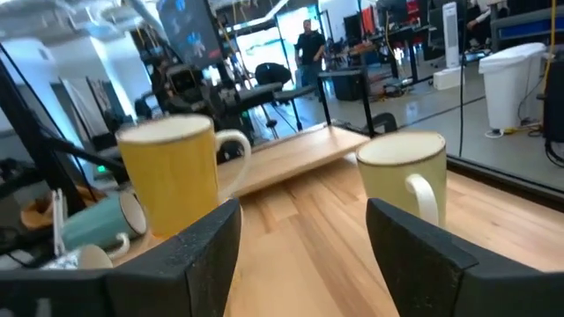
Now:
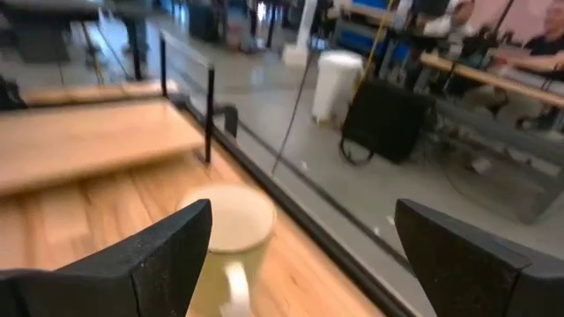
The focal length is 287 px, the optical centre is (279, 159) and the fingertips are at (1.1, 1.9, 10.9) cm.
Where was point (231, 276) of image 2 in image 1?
[413, 181]
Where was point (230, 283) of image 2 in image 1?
[413, 185]
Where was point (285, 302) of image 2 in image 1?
[488, 239]
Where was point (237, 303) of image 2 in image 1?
[424, 199]
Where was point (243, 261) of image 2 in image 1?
[422, 174]
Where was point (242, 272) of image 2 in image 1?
[424, 180]
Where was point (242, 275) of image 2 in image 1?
[424, 181]
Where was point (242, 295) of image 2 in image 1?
[428, 193]
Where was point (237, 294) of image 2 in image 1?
[422, 193]
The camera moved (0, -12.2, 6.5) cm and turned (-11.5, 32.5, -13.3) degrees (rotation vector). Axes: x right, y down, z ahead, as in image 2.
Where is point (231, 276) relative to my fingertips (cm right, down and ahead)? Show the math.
Same point in image 1: (413, 181)
Lens distortion: small
Without the rotation = (413, 181) rotated by (11.5, -32.5, 13.3) degrees = (241, 132)
Disparity in y = 132 - 276 = -144 px
Pixels from centre = 132 - 159 = -27 px
Depth = (focal length × move down - pixels from centre × move ahead) / disparity = (287 × (-12.2) - (-27) × 6.5) / (-144) = (-3501.4 - (-175.5)) / (-144) = -3325.9 / (-144) = 23.1 cm
Right of the camera = (x - centre x) × depth / focal length = (231 - 279) × 23.1 / 287 = -3.9 cm
Down from the camera = (y - centre y) × depth / focal length = (276 - 159) × 23.1 / 287 = 9.4 cm
Offset = (right, down, depth) - fingertips = (-3.9, 9.4, 23.1) - (1.1, 1.9, 10.9) = (-5.0, 7.5, 12.2) cm
Between the fingers? no
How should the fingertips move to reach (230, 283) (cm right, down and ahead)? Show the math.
Same point in image 1: (413, 185)
Lens distortion: small
Without the rotation = (413, 185) rotated by (11.5, -32.5, 13.3) degrees = (240, 136)
Disparity in y = 136 - 283 = -147 px
Pixels from centre = 136 - 159 = -23 px
Depth = (focal length × move down - pixels from centre × move ahead) / disparity = (287 × (-12.2) - (-23) × 6.5) / (-147) = (-3501.4 - (-149.5)) / (-147) = -3351.9 / (-147) = 22.8 cm
Right of the camera = (x - centre x) × depth / focal length = (230 - 279) × 22.8 / 287 = -3.9 cm
Down from the camera = (y - centre y) × depth / focal length = (283 - 159) × 22.8 / 287 = 9.9 cm
Offset = (right, down, depth) - fingertips = (-3.9, 9.9, 22.8) - (1.1, 1.9, 10.9) = (-5.0, 8.0, 11.9) cm
Between the fingers? no
